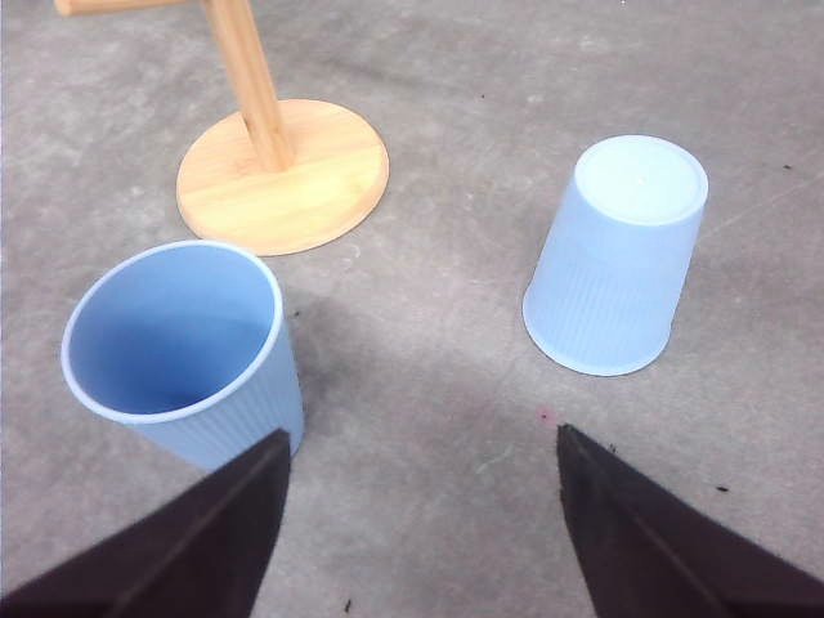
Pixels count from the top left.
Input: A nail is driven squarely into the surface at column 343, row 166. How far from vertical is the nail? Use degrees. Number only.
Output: 2
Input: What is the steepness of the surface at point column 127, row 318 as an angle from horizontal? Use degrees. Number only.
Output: 87
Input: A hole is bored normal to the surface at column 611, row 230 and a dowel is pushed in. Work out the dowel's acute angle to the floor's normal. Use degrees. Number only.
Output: 79
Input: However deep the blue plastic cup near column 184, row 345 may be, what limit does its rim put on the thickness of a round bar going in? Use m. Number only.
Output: 0.08
